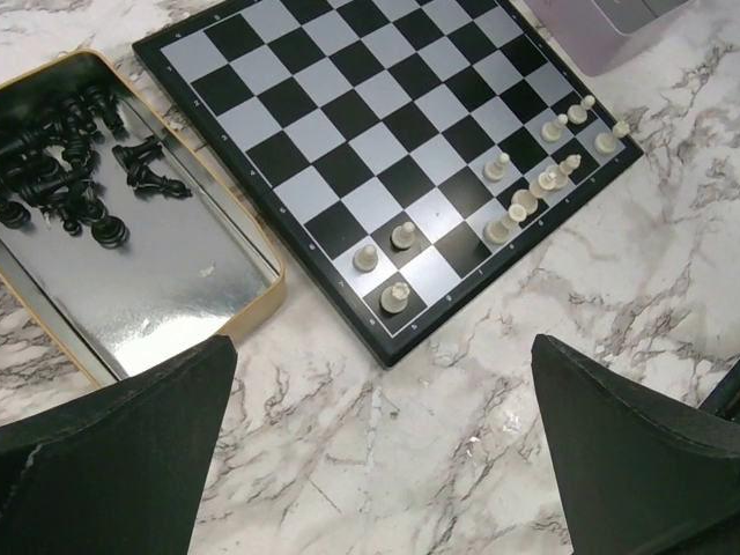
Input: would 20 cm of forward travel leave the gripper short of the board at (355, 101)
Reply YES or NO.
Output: YES
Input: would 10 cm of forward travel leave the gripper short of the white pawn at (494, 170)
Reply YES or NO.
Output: YES
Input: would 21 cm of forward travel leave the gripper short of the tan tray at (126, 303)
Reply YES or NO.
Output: NO
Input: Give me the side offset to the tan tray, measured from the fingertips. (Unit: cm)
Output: left 16.5 cm
